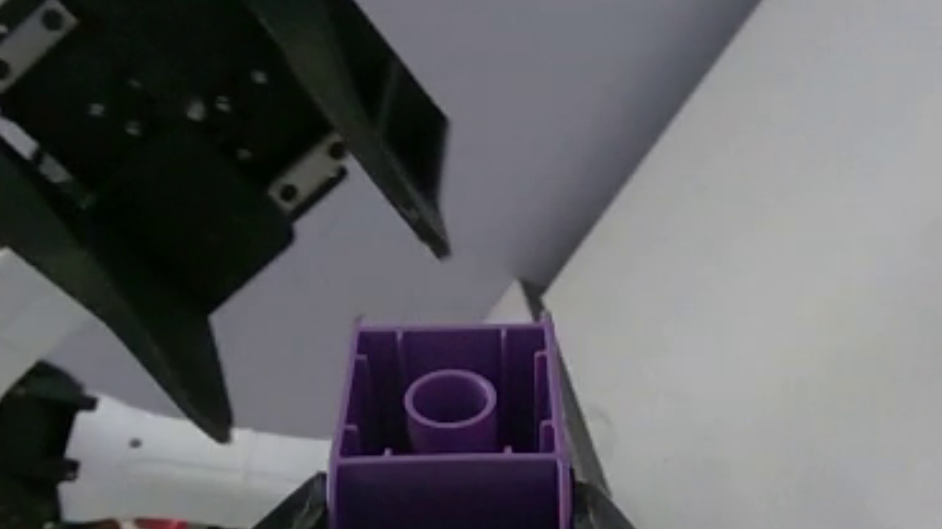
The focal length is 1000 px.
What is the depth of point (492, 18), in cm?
76.1
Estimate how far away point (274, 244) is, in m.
0.307
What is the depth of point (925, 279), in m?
0.520
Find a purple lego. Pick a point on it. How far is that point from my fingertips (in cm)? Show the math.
Where the fingertips would meet: at (455, 495), depth ≈ 14.9 cm
Purple lego: at (452, 472), depth ≈ 13.1 cm
Forward = object depth - fingertip depth = 13.1 - 14.9 = -1.8 cm
Right of the fingertips ≈ 0.0 cm
Down from the fingertips ≈ -0.5 cm
Total distance = √(forward² + right² + down²) = √((-1.8)² + 0.0² + (-0.5)²) = 1.9 cm
